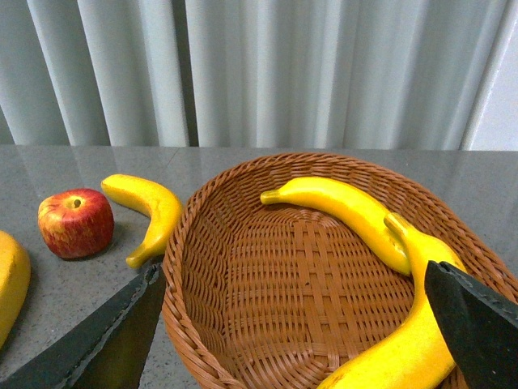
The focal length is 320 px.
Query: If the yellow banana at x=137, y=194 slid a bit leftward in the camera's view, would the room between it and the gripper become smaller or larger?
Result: Larger
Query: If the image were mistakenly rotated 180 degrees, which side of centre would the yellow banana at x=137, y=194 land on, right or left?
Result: Right
